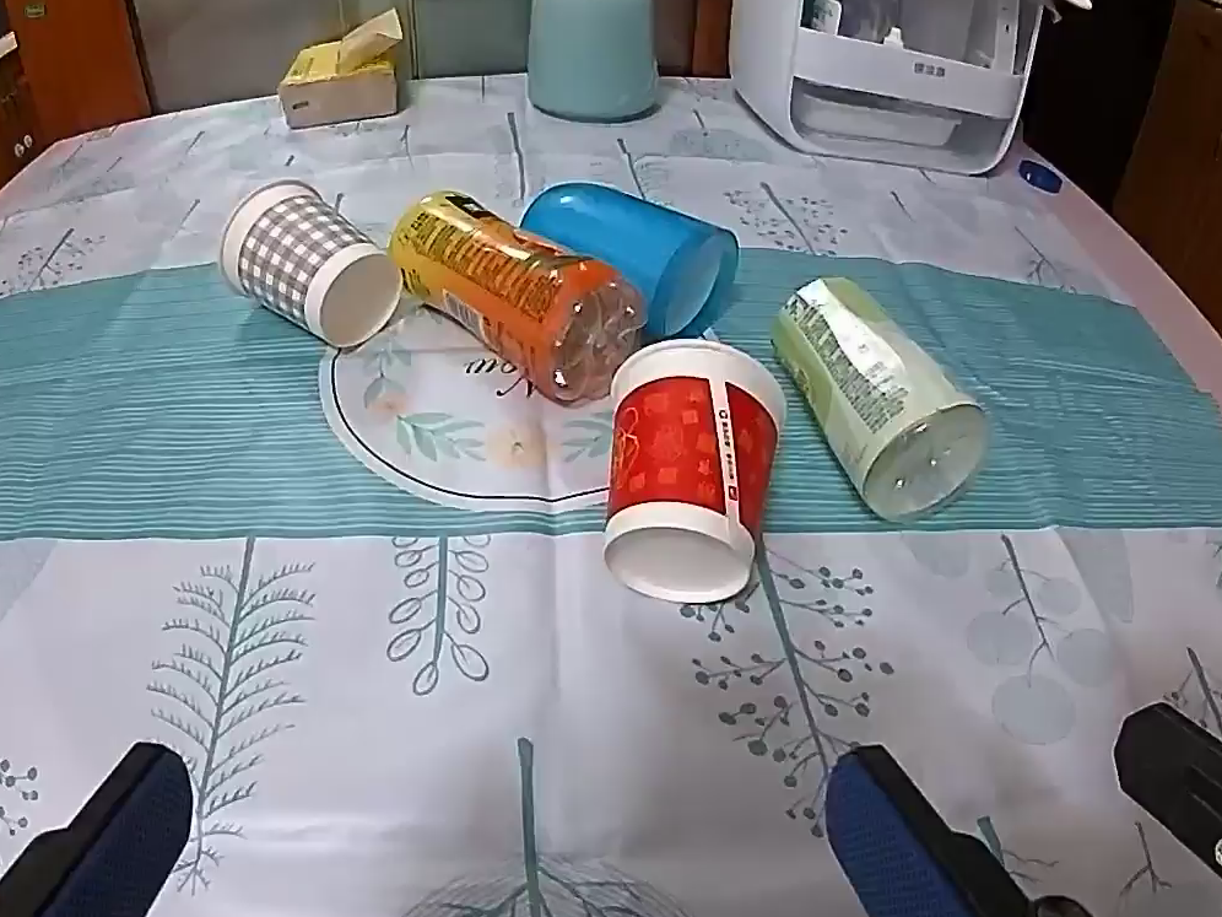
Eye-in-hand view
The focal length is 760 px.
Pushing the red paper cup seen at (690, 468) to the tissue box seen at (338, 73) moves it, in depth from the camera, farther
toward the pale green bottle seen at (879, 398), the camera-relative depth direction for the tissue box seen at (338, 73): closer
If the robot picked up the red paper cup seen at (690, 468), it would carry it to the grey checked paper cup seen at (308, 265) by moving it to the left in the frame.
Compared with the tissue box seen at (338, 73), the orange bottle seen at (517, 295) is, in distance from the camera, closer.
the depth move for the blue plastic cup seen at (633, 252) to reach the tissue box seen at (338, 73), relative to the camera, is farther
